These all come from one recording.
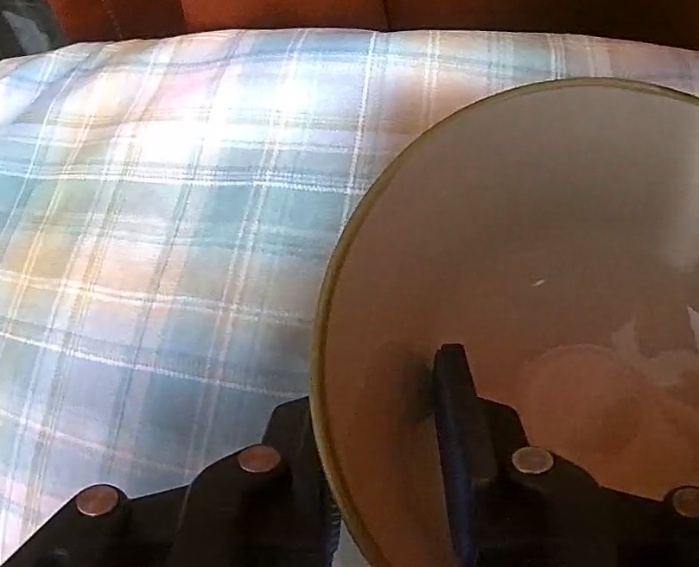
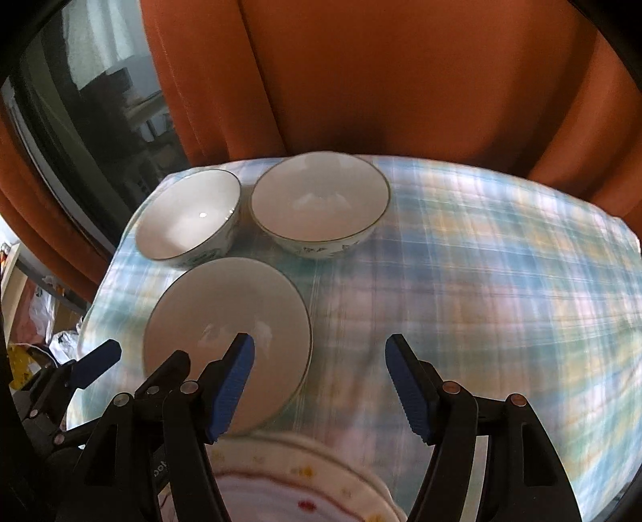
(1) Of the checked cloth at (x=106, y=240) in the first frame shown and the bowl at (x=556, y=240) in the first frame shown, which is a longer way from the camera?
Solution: The checked cloth.
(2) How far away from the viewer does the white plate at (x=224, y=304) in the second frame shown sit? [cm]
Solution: I'd say 18.4 cm.
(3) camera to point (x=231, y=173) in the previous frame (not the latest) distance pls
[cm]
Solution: 19.1 cm, roughly.
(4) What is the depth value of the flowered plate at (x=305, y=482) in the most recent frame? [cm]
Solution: Approximately 11.5 cm.
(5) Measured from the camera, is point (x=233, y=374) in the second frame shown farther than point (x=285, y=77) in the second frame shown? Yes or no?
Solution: No
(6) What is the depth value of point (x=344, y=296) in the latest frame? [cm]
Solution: Around 22.9 cm.
